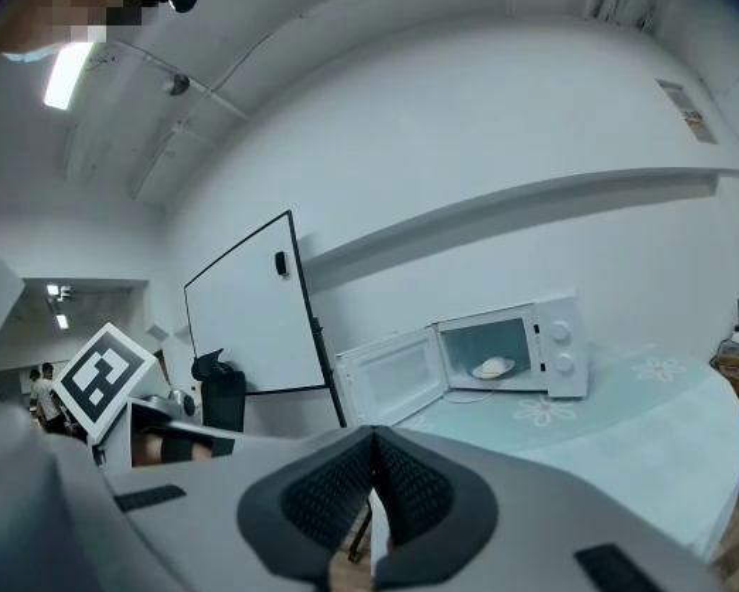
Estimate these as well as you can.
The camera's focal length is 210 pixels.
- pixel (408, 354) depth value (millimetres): 638
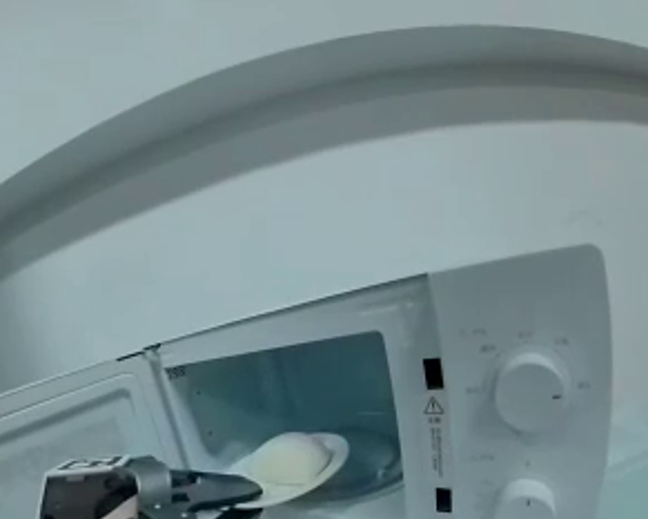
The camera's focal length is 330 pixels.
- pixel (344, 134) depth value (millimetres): 827
